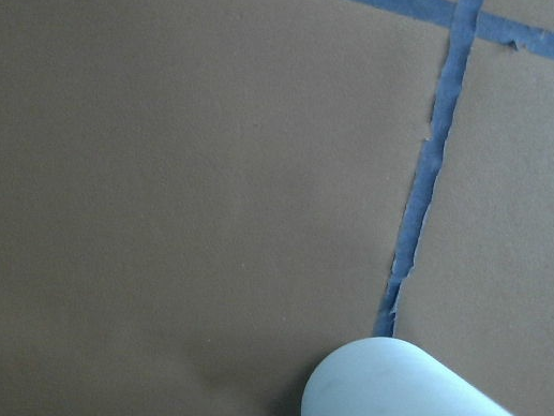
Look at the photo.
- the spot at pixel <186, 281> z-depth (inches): 7.4
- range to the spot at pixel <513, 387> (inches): 8.2
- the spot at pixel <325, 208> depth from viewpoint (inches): 7.6
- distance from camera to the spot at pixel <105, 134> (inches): 7.1
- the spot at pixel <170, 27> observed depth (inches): 7.1
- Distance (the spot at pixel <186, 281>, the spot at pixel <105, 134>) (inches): 2.4
